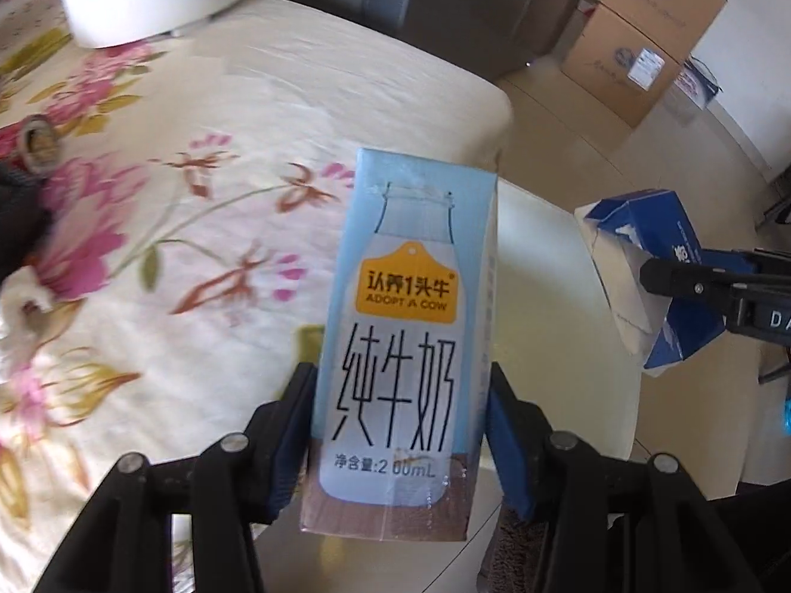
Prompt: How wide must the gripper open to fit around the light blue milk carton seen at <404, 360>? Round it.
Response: approximately 5 cm

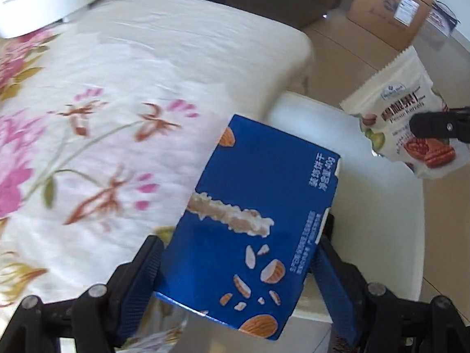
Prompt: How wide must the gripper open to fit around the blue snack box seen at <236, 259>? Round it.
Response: approximately 6 cm

